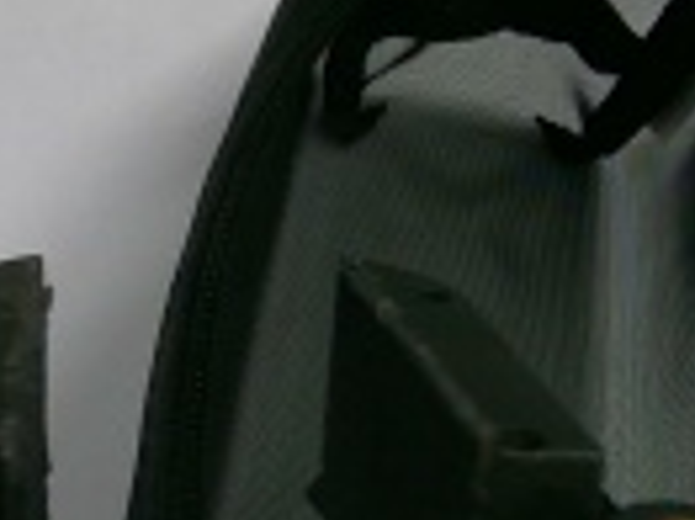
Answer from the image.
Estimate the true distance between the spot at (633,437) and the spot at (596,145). 5.7 centimeters
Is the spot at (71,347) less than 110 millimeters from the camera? nope
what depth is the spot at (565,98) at 23.4 centimeters
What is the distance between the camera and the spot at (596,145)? 23.4 centimeters
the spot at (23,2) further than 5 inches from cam yep
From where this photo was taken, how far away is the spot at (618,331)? 22.0 centimeters
